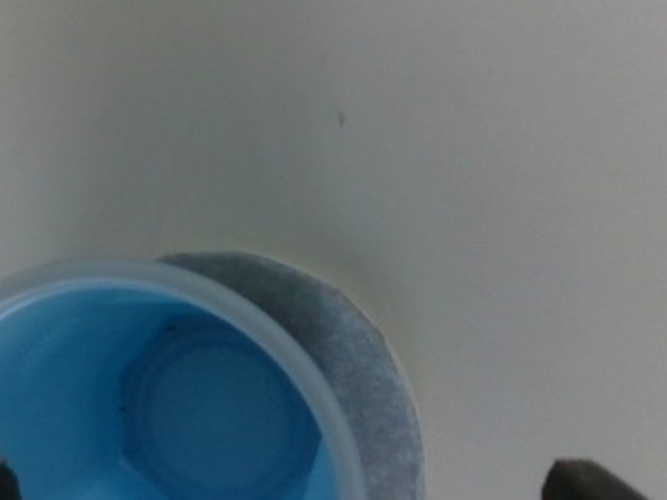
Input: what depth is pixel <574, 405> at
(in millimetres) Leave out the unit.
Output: 219
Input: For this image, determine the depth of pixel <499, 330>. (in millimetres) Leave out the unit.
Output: 217
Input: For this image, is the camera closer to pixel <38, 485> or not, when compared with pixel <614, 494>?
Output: No.
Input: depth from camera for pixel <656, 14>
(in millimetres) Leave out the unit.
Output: 211
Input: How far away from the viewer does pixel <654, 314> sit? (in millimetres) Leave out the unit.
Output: 217
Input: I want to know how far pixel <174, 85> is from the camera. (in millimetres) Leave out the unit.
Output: 224
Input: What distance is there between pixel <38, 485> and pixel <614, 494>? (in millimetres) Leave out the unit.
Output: 151
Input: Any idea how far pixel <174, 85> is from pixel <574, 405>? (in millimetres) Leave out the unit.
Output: 111
